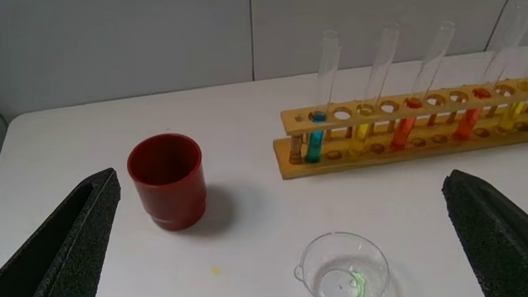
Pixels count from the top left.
Would the red cup be on the right or left hand side of a person looking over the camera's shoulder? Format: JSON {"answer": "left"}
In a left-right flipped copy of this picture, which side would the tube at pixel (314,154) be on relative to the red cup, right or left? Format: JSON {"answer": "left"}
